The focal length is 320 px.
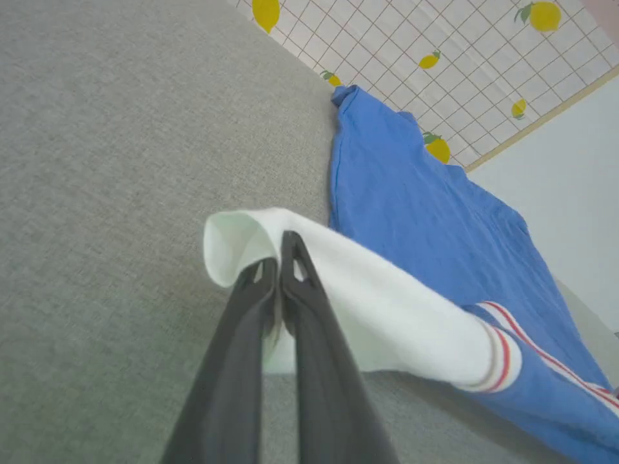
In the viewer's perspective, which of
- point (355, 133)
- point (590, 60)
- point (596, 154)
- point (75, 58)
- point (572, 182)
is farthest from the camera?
point (572, 182)

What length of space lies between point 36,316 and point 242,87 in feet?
0.653

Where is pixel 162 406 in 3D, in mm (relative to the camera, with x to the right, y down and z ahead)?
(-56, 67, 115)

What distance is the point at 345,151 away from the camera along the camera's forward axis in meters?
0.269

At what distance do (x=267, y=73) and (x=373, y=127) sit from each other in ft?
0.385

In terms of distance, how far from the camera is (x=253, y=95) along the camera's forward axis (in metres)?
0.236

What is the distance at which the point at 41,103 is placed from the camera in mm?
134

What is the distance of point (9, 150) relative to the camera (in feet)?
0.383

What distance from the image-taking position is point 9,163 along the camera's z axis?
4.52 inches

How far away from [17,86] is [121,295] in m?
0.118

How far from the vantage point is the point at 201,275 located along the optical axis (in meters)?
0.145

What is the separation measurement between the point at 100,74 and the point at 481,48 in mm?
804

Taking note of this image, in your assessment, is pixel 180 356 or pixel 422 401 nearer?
pixel 180 356

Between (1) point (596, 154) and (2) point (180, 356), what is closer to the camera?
(2) point (180, 356)

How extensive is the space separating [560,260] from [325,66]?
3.801 ft

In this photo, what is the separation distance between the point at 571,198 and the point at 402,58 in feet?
2.580

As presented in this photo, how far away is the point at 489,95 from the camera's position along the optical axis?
77.7cm

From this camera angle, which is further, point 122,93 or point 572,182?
point 572,182

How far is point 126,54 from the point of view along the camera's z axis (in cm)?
18.1

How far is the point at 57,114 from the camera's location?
5.36 inches

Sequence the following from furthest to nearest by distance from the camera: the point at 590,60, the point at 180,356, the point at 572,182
the point at 572,182 > the point at 590,60 > the point at 180,356

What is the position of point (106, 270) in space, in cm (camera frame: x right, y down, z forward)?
(-8.4, 1.6, 12.2)

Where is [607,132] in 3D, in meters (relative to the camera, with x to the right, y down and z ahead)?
(0.789, -0.265, 0.893)
